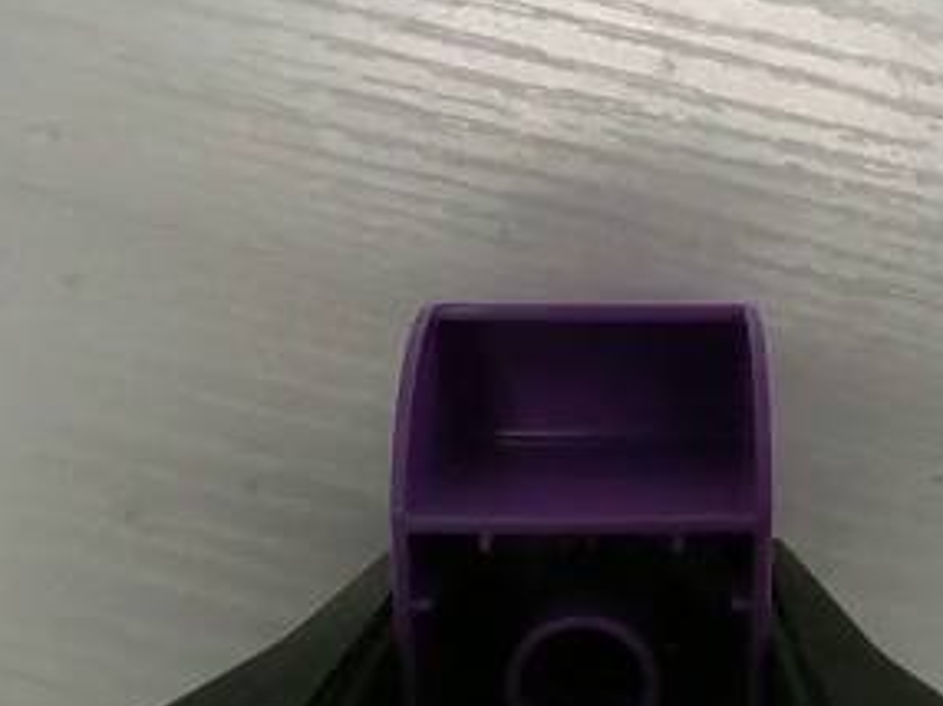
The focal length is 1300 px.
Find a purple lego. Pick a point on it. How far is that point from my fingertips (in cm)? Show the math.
Where the fingertips would meet: at (599, 569), depth ≈ 14.9 cm
Purple lego: at (581, 447), depth ≈ 13.0 cm
Ahead = object depth - fingertip depth = 13.0 - 14.9 = -1.9 cm
Right of the fingertips ≈ -0.1 cm
Down from the fingertips ≈ -1.4 cm
Straight-line distance = sqrt(ahead^2 + right^2 + down^2) = sqrt((-1.9)^2 + (-0.1)^2 + (-1.4)^2) = 2.4 cm
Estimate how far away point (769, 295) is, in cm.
14.6
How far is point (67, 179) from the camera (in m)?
0.142
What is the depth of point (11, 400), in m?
0.146
